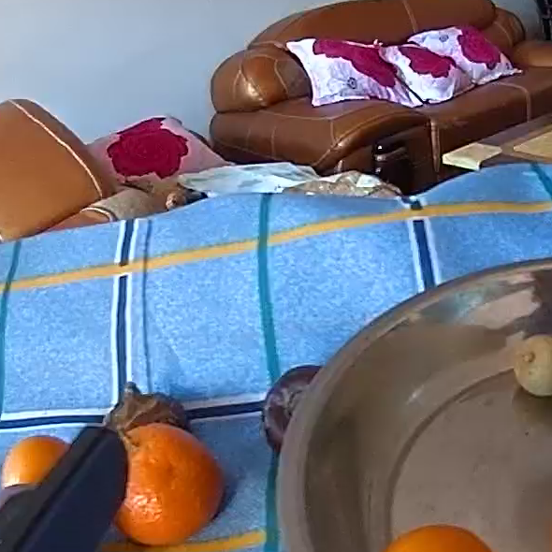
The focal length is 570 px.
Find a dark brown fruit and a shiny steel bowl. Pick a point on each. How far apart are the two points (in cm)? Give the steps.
Dark brown fruit: at (287, 382), depth: about 23.1 cm
Shiny steel bowl: at (417, 428), depth: about 22.9 cm
Offset across the image: about 5.7 cm
Depth offset = 23.1 - 22.9 = 0.2 cm
Distance = sqrt(offset across the image^2 + depth offset^2) = sqrt(5.7^2 + 0.2^2) = 5.7 cm
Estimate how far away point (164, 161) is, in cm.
181.2
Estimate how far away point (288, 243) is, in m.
0.28
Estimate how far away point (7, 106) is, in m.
1.22
